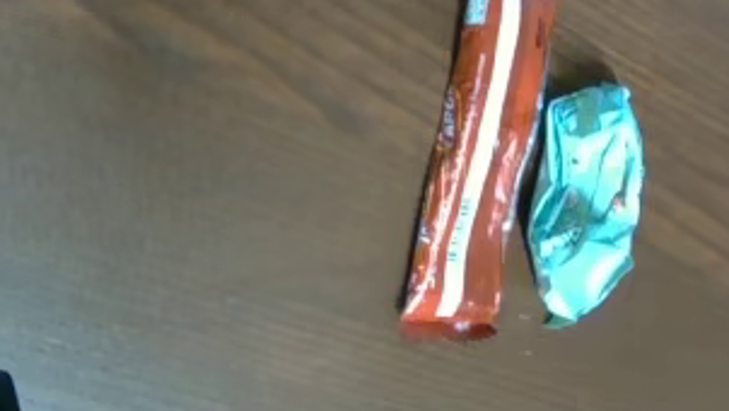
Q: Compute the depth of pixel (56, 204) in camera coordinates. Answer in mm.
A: 297mm.
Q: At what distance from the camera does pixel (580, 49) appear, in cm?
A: 38.5cm.
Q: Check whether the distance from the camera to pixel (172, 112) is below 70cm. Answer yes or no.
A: Yes.
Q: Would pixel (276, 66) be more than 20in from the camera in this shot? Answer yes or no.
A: No.
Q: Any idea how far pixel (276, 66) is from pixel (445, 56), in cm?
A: 8.1cm.
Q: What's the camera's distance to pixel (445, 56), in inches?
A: 14.0in.
